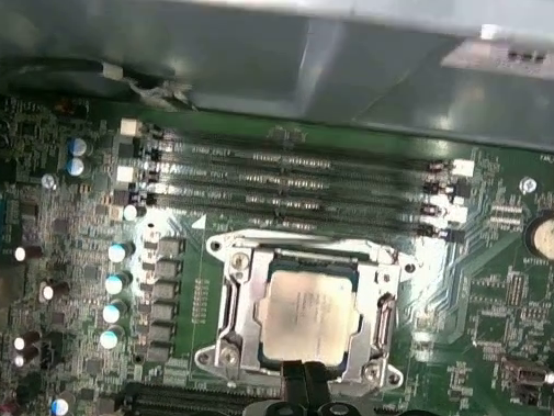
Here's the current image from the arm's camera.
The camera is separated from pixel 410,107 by 15.4 cm.
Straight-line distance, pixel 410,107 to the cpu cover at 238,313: 11.9 cm.
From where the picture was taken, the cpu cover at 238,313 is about 20.5 cm away.
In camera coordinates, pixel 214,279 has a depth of 20.9 cm.
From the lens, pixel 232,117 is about 20.5 cm away.
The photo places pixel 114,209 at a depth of 20.4 cm.
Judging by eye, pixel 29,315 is 20.9 cm from the camera.
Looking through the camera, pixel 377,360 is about 20.8 cm away.
